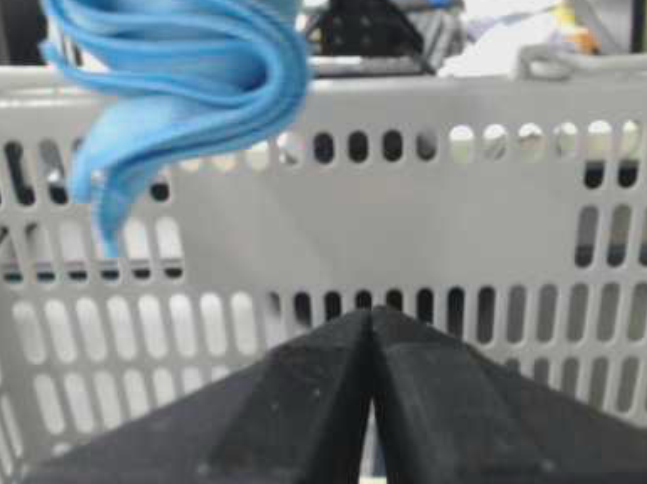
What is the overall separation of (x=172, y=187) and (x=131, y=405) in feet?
0.378

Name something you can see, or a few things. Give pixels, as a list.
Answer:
- basket [377, 110]

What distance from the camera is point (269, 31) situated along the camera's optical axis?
1.104 feet

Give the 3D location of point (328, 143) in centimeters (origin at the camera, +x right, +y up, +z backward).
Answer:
(0.2, 4.2, -46.5)

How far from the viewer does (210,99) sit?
13.34 inches

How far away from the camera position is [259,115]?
1.114 ft

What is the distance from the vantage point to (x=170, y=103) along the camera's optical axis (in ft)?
1.127

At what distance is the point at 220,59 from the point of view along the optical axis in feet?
1.115

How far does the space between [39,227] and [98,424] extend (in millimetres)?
98

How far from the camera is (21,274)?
49.8cm

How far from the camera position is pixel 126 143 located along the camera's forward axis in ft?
1.121

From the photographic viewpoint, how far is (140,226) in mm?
492

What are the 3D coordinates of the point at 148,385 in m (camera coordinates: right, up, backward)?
(-0.081, -0.067, -0.508)
